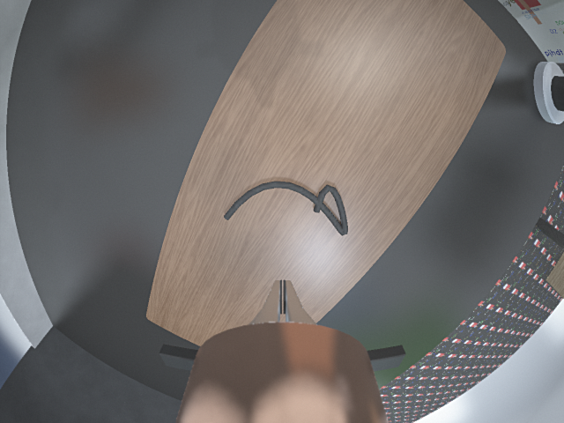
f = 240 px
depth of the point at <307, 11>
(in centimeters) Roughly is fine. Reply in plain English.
The point at <307, 11> has a depth from the camera of 16 centimeters.
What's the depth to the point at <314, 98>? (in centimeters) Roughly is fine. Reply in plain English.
The point at <314, 98> is at a depth of 20 centimeters.
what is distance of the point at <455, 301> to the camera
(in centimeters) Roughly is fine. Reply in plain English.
The camera sees the point at <455, 301> at a depth of 29 centimeters.
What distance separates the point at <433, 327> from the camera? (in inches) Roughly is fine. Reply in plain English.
The z-distance from the camera to the point at <433, 327> is 13 inches.
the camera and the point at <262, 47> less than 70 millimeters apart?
No.
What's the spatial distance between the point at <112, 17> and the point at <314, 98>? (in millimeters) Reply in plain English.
In the real scene, the point at <112, 17> and the point at <314, 98> are separated by 266 millimeters, point to point.
